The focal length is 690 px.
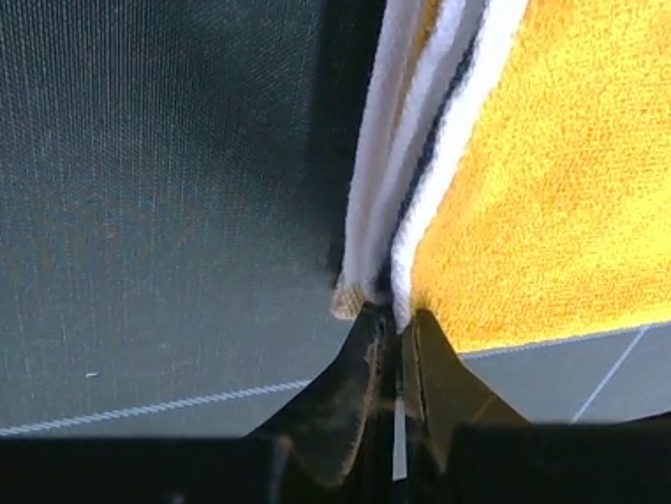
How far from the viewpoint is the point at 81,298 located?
0.445 ft

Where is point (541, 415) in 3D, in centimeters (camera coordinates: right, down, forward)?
(7.5, 5.9, 24.5)

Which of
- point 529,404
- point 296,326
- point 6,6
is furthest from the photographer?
point 529,404

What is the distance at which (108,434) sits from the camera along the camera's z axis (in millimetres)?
171

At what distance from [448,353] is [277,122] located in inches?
1.89

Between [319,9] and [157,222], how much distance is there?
0.048 m

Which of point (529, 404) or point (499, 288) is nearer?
point (499, 288)

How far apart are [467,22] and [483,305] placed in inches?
3.27

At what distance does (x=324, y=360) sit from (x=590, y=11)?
0.104 metres

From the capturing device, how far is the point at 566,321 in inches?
7.24

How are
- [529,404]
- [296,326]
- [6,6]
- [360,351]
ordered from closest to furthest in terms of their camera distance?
[6,6] → [360,351] → [296,326] → [529,404]

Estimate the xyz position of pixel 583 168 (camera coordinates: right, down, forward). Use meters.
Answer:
(0.052, -0.017, 0.140)

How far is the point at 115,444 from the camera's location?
0.036 m

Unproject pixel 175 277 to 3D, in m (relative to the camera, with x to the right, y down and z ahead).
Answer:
(-0.031, 0.005, 0.139)

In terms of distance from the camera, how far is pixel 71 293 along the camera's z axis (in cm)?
13.4

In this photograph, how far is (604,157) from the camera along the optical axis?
139 millimetres

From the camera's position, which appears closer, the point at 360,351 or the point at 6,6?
the point at 6,6

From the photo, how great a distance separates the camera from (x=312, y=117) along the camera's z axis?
0.392 feet

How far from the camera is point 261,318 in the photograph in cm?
15.6

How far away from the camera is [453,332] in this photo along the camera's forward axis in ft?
0.562

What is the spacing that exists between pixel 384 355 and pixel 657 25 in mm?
76

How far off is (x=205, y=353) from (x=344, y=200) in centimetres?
5.0

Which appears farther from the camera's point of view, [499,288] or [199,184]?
[499,288]
